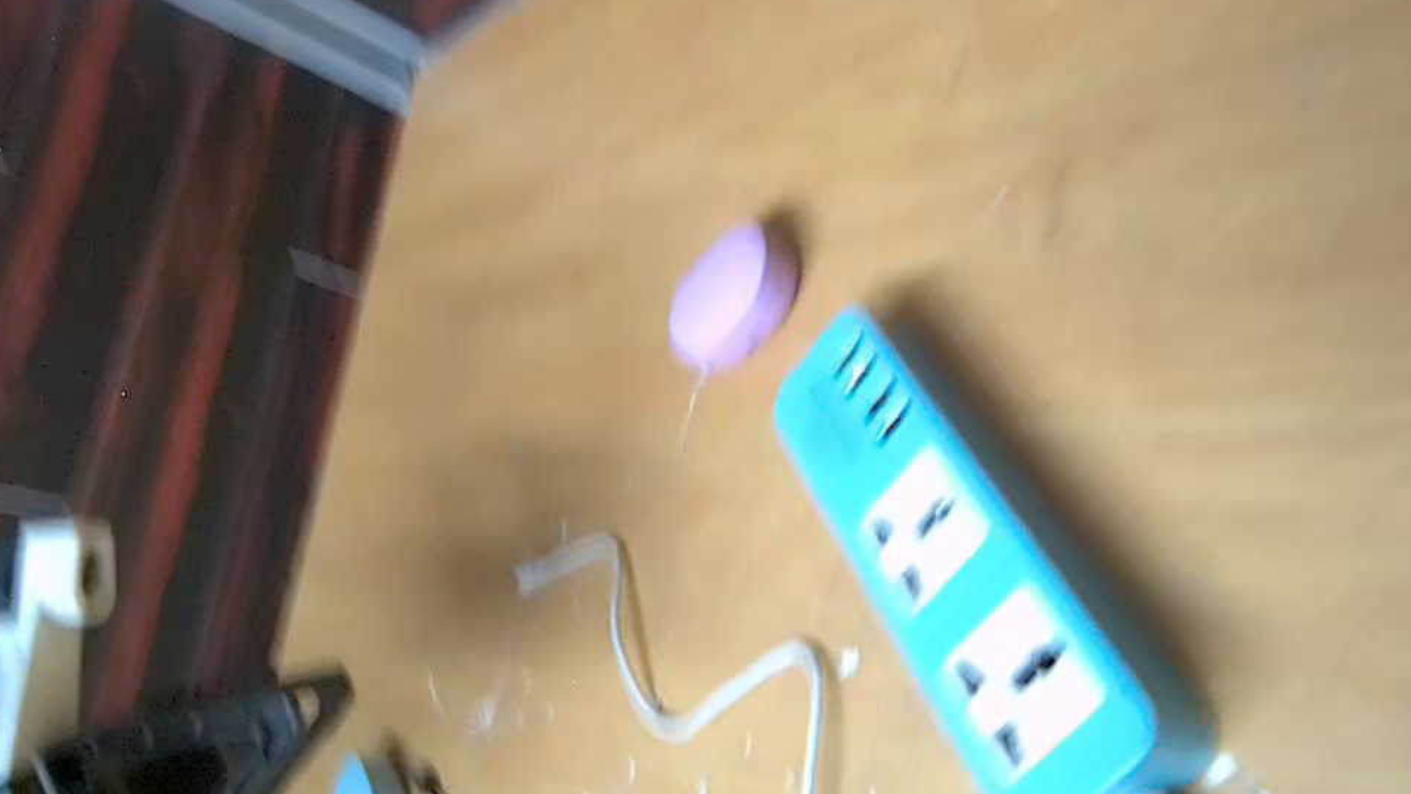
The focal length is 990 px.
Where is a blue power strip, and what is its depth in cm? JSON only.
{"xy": [1070, 713], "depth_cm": 24.5}
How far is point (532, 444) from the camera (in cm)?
54.0
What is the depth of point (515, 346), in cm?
58.6
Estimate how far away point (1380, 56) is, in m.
0.259
